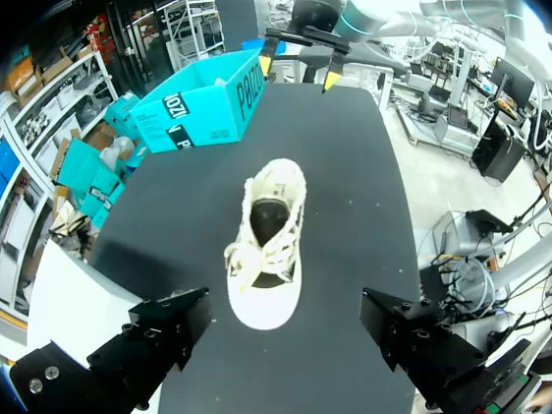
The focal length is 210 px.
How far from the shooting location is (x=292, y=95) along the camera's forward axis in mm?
617

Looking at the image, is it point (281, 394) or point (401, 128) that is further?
point (401, 128)

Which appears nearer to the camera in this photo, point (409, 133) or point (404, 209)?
point (404, 209)

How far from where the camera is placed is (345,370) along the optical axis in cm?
19.7

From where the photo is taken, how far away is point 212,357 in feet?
0.73

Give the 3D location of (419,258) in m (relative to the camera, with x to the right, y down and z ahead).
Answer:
(0.730, 0.250, 0.851)

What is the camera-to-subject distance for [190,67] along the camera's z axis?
617 millimetres

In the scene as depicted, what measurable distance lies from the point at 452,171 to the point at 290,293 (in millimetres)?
1918

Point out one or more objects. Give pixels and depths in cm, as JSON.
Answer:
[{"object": "shoe", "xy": [267, 245], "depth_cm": 22.5}]

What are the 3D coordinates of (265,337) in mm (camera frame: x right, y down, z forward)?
(-15, 173, 237)

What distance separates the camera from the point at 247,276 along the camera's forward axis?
0.716 ft

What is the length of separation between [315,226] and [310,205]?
0.04 meters

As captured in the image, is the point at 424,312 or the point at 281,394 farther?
the point at 281,394

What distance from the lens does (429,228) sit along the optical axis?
1.05 meters

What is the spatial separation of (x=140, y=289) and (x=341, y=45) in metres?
0.53

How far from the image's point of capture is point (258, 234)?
0.25 metres

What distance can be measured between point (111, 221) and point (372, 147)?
654 millimetres

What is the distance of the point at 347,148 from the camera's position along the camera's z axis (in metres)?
0.43
